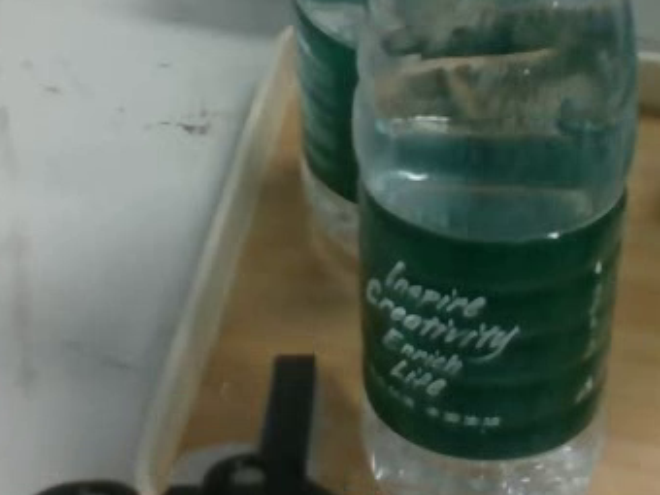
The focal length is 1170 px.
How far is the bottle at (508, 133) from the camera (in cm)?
23.7
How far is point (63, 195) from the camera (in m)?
0.38
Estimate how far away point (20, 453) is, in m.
0.33
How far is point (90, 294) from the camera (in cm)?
36.0
